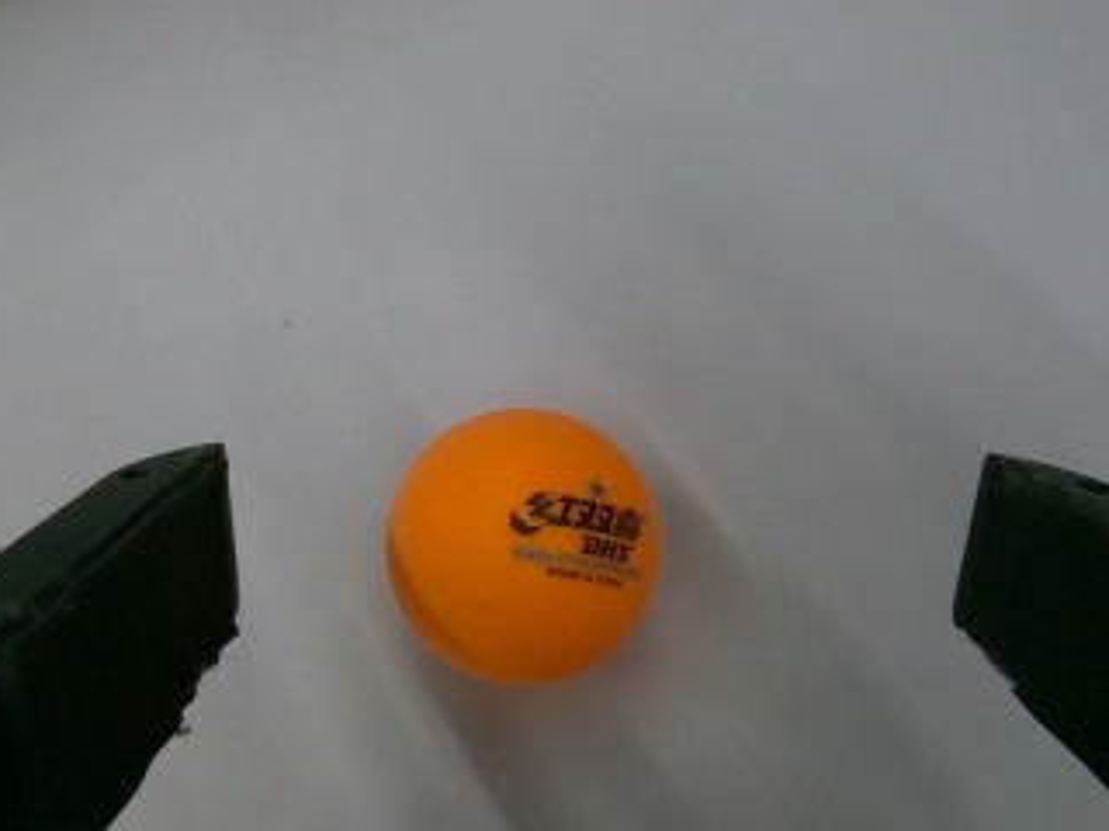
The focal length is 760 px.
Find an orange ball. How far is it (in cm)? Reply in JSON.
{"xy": [521, 528], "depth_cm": 9.6}
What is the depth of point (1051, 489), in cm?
7.6
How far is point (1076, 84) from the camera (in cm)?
16.7
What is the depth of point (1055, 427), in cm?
13.5
